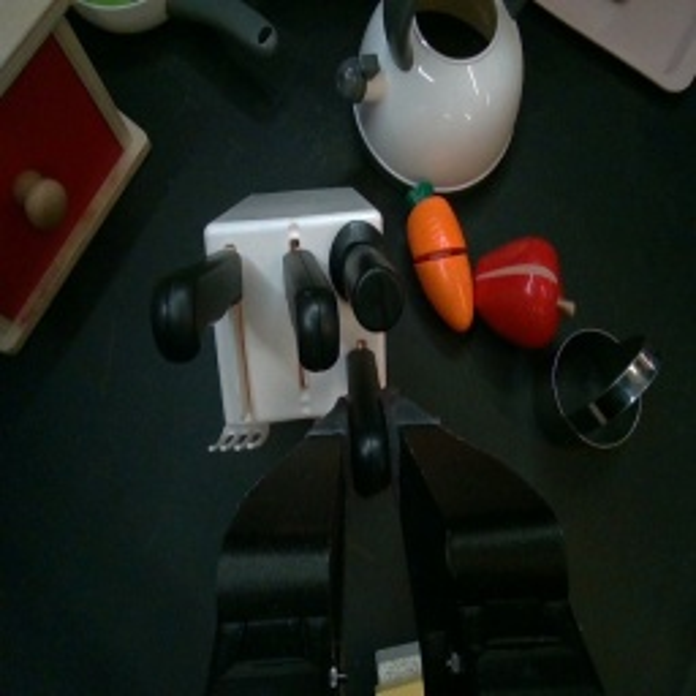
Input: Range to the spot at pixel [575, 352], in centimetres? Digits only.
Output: 27.7
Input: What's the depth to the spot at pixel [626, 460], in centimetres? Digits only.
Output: 28.0
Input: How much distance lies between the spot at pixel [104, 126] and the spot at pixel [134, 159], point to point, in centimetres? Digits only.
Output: 2.7
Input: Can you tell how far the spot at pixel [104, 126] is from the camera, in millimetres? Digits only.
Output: 274
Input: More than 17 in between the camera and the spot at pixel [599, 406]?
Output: no
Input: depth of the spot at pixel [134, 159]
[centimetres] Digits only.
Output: 29.9
